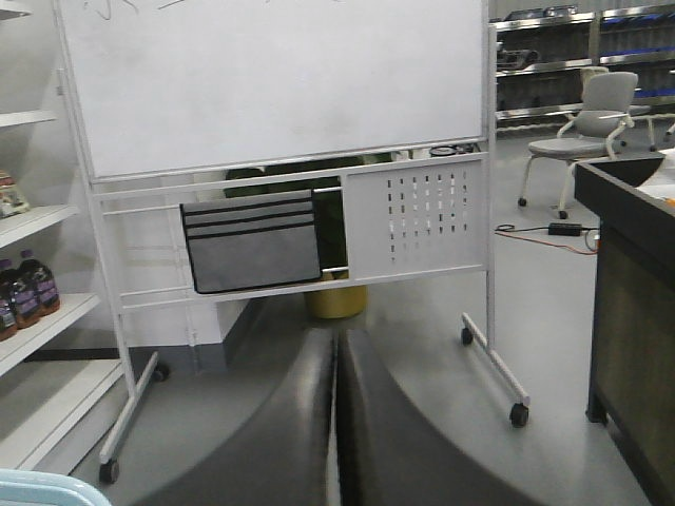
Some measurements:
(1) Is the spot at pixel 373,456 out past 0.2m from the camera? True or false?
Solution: False
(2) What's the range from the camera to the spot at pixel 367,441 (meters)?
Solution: 0.07m
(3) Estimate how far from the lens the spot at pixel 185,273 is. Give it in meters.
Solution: 1.88m
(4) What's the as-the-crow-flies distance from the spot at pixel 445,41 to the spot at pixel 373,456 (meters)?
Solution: 1.54m
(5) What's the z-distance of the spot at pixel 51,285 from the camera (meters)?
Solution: 1.60m
